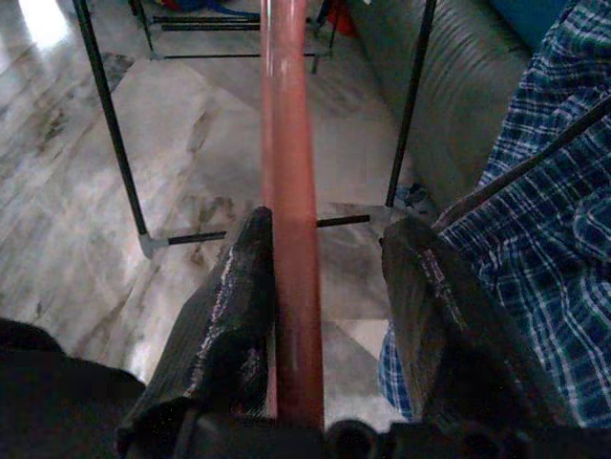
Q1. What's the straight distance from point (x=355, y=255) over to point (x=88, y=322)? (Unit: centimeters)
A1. 57.8 centimeters

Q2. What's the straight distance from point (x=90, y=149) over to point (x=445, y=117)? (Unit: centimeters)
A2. 83.2 centimeters

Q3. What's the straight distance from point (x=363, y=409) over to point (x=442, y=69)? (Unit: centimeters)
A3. 68.0 centimeters

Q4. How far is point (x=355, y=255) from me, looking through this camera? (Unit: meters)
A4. 0.909 meters

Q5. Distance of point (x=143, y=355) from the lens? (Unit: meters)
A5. 0.740 meters

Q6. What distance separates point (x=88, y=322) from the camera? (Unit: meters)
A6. 0.756 meters

